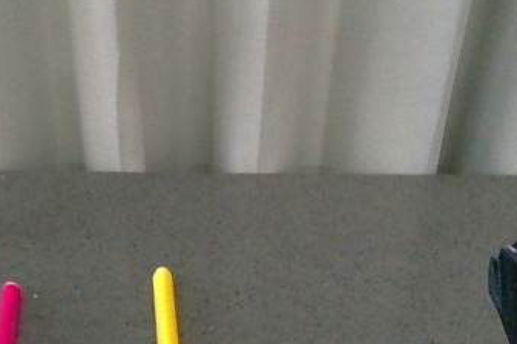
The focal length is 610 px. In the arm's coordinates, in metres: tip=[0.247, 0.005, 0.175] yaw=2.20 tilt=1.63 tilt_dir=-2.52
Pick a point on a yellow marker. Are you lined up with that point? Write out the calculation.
Yellow marker: at (167, 332)
Where the gripper would land if it went straight down: below the picture
Error right in the picture ≈ -0.027 m
Error up in the picture ≈ 0.250 m
Picture right, in the arm's axes = (cos(yaw), sin(yaw)) = (cos(2.20), sin(2.20)) = (-0.589, 0.808)
Picture up, in the arm's axes = (-sin(yaw), cos(yaw)) = (-0.808, -0.589)
Move = error right × picture right + error up × picture up = -0.027 × (-0.589, 0.808) + 0.250 × (-0.808, -0.589) = (-0.186, -0.169) m
Target = tip + move = (0.247, 0.005) + (-0.186, -0.169) = (0.061, -0.164) m
Distance to move = √((-0.186)² + (-0.169)²) = 0.251 m
Lined up (within 0.02 m)? 0.251 ≥ 0.02, so no
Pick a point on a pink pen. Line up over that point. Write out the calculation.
Pink pen: at (9, 301)
Where the gripper would land if it went straight down: below the picture
Error right in the picture ≈ -0.150 m
Error up in the picture ≈ 0.280 m
Picture right, in the arm's axes = (cos(yaw), sin(yaw)) = (cos(2.20), sin(2.20)) = (-0.589, 0.808)
Picture up, in the arm's axes = (-sin(yaw), cos(yaw)) = (-0.808, -0.589)
Move = error right × picture right + error up × picture up = -0.150 × (-0.589, 0.808) + 0.280 × (-0.808, -0.589) = (-0.138, -0.286) m
Target = tip + move = (0.247, 0.005) + (-0.138, -0.286) = (0.109, -0.281) m
Distance to move = √((-0.138)² + (-0.286)²) = 0.318 m
Already lined up (within 0.02 m)? 0.318 ≥ 0.02, so no
